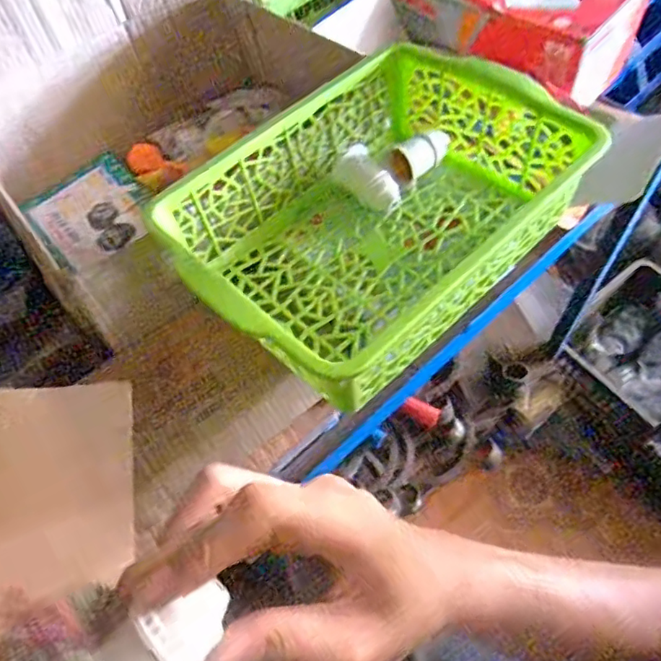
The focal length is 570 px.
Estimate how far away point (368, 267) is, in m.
0.403
